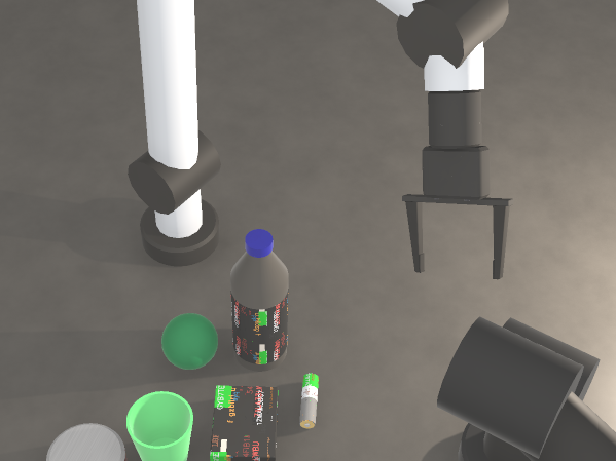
> Compute the depth of the bottle near 259,304 in camera coordinates. Use feet.
4.0
> how much deeper in the frame is the point at 62,177 than the can near 87,457
Use feet.
1.1
> which one is more distant the point at 183,343 or the point at 467,155
point at 183,343
> How far away from the viewer does the point at 295,455 sit (feet)?
4.1
> In this picture, how far from the camera is the box near 244,428 (feet)?
4.0
> How far back from the lens is the point at 178,76 (feet)?
4.0
